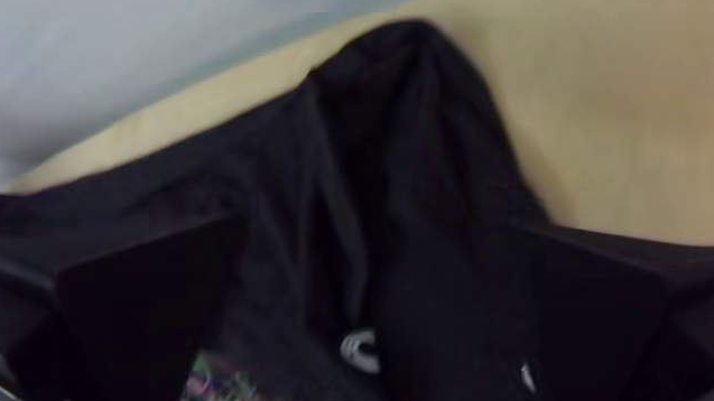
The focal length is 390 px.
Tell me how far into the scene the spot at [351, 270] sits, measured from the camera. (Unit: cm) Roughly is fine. 20 cm
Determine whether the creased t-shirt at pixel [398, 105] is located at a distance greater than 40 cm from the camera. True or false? false
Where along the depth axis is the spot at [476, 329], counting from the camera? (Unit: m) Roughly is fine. 0.18 m
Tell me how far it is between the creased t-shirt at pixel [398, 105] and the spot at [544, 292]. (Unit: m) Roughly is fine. 0.15 m
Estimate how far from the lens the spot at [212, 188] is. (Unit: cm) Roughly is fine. 24 cm
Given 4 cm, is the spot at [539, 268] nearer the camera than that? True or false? false
